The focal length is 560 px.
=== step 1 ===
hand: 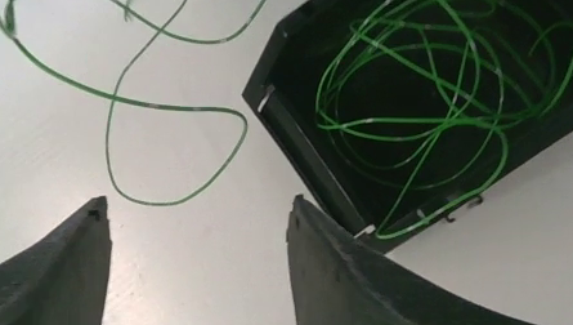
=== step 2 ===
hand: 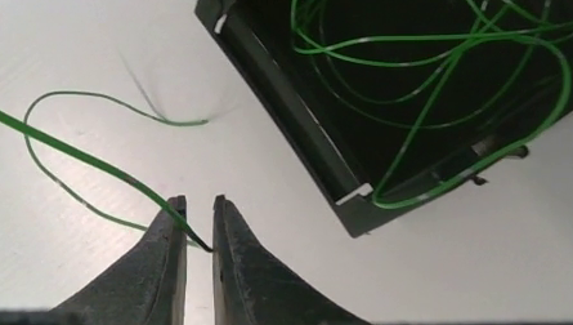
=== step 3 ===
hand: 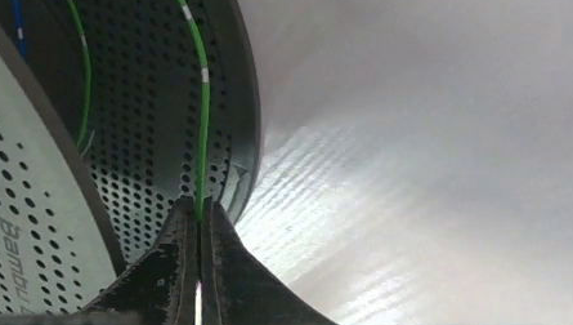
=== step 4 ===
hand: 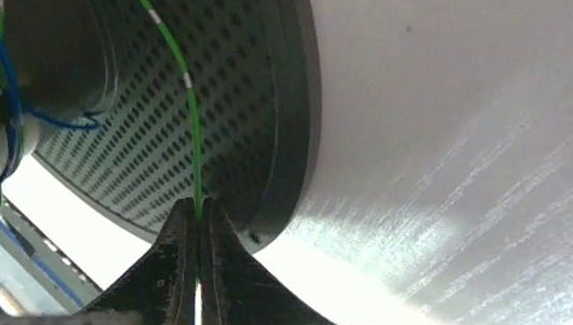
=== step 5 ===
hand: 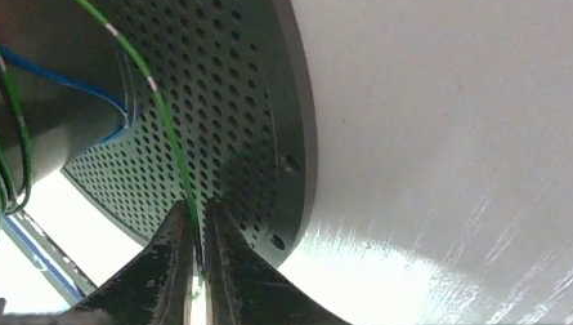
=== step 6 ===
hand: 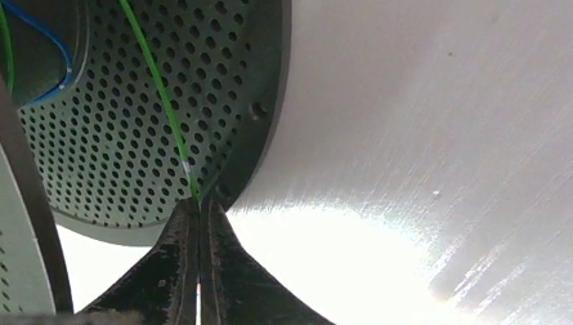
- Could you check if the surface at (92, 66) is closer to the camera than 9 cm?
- nope
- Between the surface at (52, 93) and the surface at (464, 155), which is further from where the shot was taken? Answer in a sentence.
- The surface at (52, 93), it's more distant.
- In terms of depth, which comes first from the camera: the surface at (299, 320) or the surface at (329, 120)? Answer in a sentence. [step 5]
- The surface at (299, 320) is closer.
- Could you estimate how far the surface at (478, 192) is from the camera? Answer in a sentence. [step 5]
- The depth is 8.9 cm.
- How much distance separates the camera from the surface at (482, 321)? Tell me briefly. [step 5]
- Approximately 10.9 cm.
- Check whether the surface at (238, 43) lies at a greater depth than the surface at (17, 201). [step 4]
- nope
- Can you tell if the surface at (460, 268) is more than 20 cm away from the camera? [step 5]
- nope
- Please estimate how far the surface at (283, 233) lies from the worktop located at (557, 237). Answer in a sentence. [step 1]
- It comes to 14.6 cm.
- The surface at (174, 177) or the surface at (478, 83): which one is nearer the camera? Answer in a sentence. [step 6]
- The surface at (478, 83) is in front.
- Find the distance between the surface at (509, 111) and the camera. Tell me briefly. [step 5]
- About 7.7 cm.
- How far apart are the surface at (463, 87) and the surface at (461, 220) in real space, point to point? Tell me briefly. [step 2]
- Around 5.6 cm, point to point.
